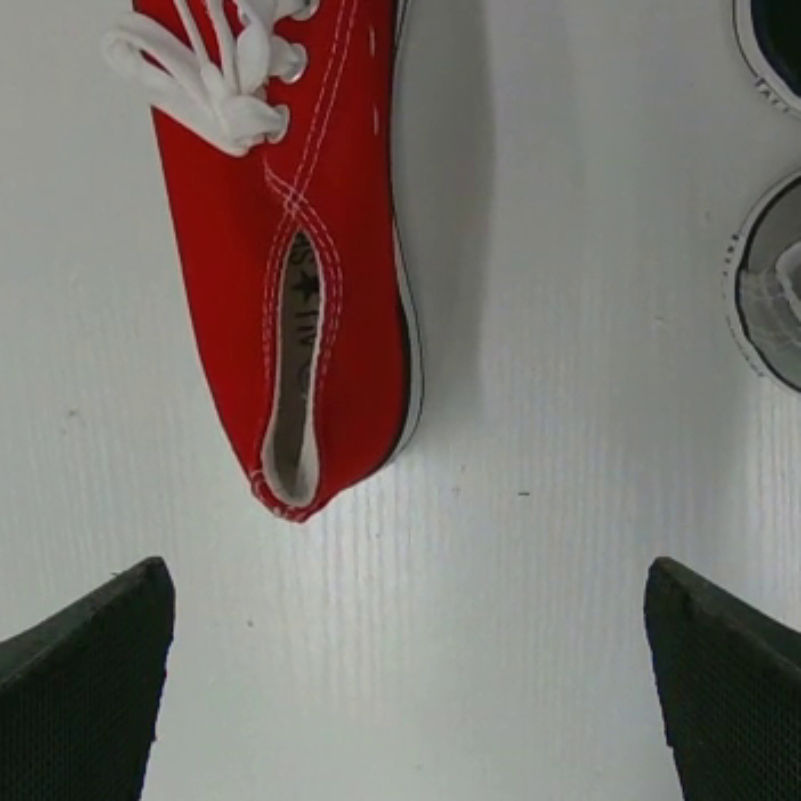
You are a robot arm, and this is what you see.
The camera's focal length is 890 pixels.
If the photo were mistakenly rotated 180 degrees and then flipped left-to-right, which side of centre would the red shoe be on, right or left?
Options: right | left
left

Where should a robot be, right or left of the red shoe, to push it away from the side edge of the picture it's nearest?
Options: right | left
left

